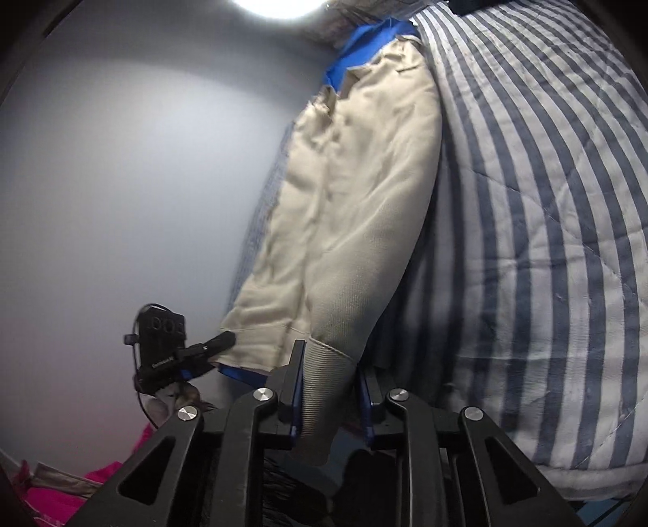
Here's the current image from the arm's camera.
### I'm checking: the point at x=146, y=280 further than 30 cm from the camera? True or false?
True.

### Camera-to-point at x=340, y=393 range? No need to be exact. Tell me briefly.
9 cm.

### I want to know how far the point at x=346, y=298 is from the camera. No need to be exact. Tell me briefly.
Around 11 cm.

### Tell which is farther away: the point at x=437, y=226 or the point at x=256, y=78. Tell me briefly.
The point at x=256, y=78, by depth.

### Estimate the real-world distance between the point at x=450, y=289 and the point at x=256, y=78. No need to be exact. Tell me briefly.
Approximately 95 cm.

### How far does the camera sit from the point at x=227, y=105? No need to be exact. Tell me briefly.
About 61 cm.

